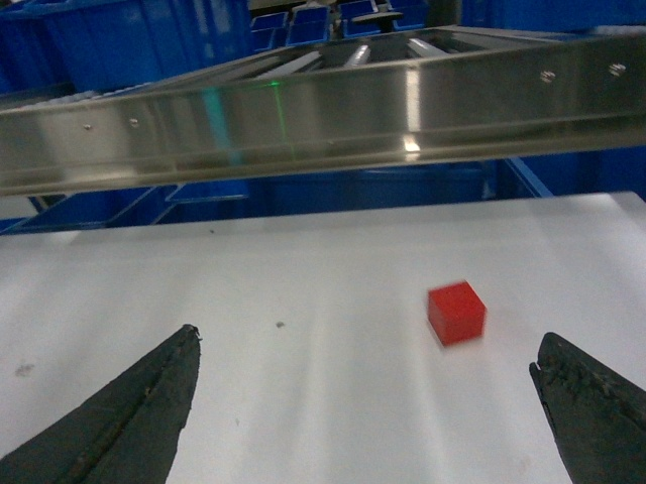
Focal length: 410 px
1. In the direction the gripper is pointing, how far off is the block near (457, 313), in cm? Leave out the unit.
17.6
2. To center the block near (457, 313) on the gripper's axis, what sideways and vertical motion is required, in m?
right: 0.089; down: 0.133
